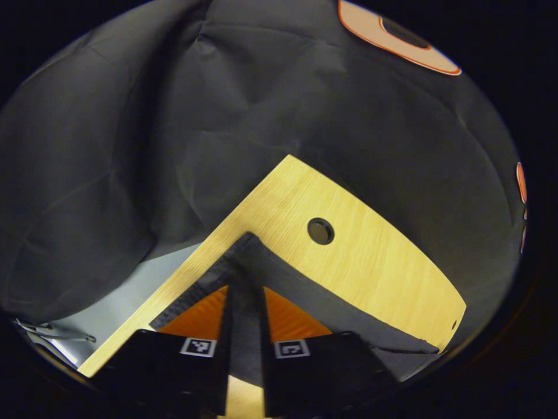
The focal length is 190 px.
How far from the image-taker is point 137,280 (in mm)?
739

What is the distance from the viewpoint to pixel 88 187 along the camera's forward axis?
25.5 centimetres

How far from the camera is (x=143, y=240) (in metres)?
0.55

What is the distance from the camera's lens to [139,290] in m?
0.72

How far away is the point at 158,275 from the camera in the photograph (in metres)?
0.81

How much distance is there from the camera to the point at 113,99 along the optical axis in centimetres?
19.5

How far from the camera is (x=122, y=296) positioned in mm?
648

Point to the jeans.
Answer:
(248, 256)
